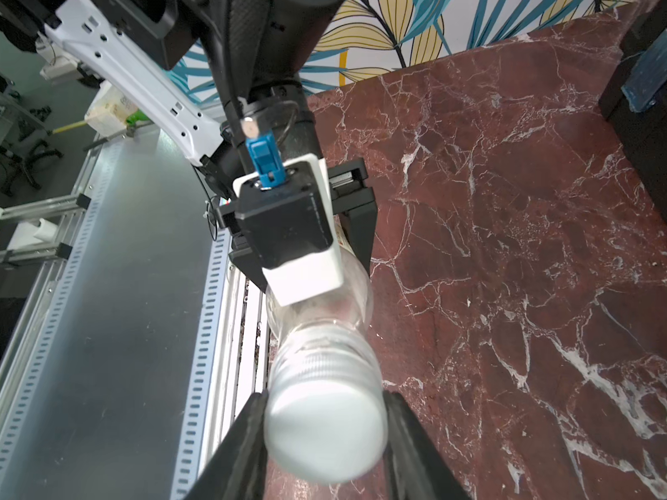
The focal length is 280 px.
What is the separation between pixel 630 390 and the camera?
0.316 meters

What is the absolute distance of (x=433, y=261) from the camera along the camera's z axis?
0.425 meters

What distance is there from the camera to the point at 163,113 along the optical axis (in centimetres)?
35.7

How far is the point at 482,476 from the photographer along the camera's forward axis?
0.321 metres

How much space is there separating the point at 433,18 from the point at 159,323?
30.16 inches

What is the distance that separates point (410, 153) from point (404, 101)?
122 millimetres

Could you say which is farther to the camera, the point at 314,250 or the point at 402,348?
the point at 402,348

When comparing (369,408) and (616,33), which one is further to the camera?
(616,33)

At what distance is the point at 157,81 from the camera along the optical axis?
0.343 metres

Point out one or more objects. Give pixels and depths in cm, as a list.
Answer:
- white bottle cap (324, 436): 8.1 cm

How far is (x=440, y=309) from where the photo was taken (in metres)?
0.397

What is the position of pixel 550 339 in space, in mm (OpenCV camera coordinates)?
(265, 102, 351)

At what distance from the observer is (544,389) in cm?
33.5

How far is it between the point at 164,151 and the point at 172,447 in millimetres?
601

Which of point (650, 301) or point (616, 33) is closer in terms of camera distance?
point (650, 301)

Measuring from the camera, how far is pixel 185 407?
438 mm

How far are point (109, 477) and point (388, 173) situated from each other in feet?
2.088

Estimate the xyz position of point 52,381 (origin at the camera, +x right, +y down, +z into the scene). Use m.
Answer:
(-0.527, 0.230, 0.519)
